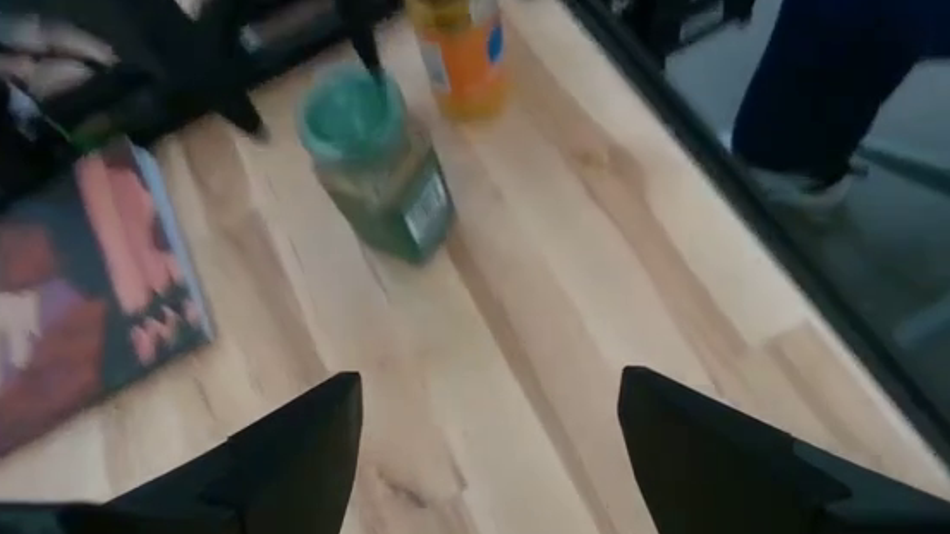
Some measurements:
How far does the arm still need to advance before the fingertips are even with the green-lidded jar seen at <382, 158>? No need to be exact. Tell me briefly.
=> Approximately 13 centimeters.
How far does the arm still need to advance before the fingertips are even with the orange bottle seen at <459, 48>? No need to be exact. Tell me briefly.
=> Approximately 22 centimeters.
In the robot's wrist image, does the tool tip move up or down to aim at the orange bottle seen at <459, 48>? Tell me briefly.
=> Up, toward the orange bottle seen at <459, 48>.
To get the tool pointing straight at the green-lidded jar seen at <382, 158>, which way do I go and by how much? No need to be exact. Reply in plain English.
=> 4 centimeters to the left and 3 centimeters up to line up with the green-lidded jar seen at <382, 158>.
